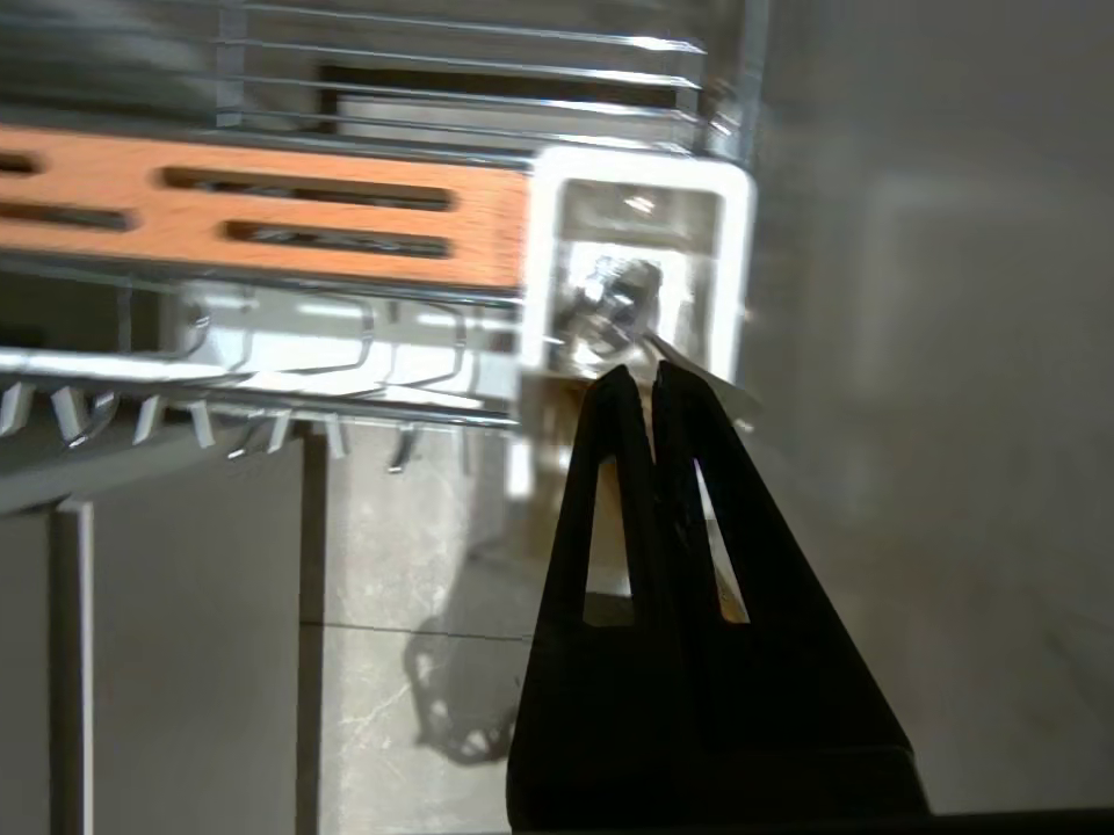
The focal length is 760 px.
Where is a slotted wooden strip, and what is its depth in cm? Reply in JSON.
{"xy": [99, 172], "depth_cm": 31.8}
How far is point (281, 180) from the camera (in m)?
0.321
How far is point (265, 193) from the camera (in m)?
0.322
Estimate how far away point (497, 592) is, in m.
0.879
